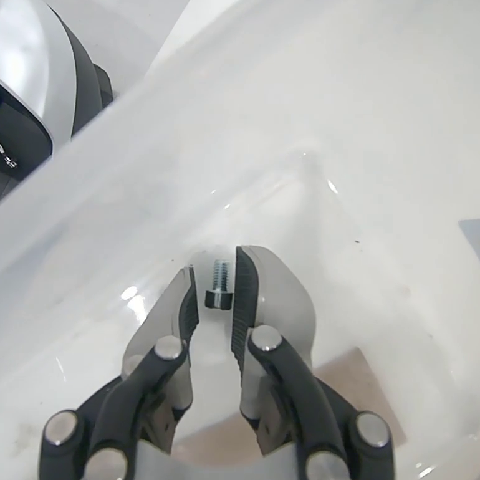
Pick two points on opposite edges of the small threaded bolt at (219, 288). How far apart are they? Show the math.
Real size ≈ 2.0 cm
Edges: (219, 260), (219, 309)
Size in pixels = 309 - 260 = 49 px
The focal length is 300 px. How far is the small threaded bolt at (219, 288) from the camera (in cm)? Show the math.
Distance = focal length × real size / size in pixels = 300 × 2.0 / 49 = 12.2 cm
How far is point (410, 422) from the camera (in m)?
0.14
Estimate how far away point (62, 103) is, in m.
0.49
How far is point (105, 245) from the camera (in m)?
0.13
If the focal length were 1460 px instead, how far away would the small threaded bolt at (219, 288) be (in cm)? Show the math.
Distance = focal length × real size / size in pixels = 1460 × 2.0 / 49 = 59.6 cm
